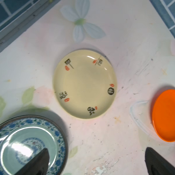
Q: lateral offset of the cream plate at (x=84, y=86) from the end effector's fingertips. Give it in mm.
left by 31
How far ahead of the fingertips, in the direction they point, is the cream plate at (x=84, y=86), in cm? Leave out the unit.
16.5
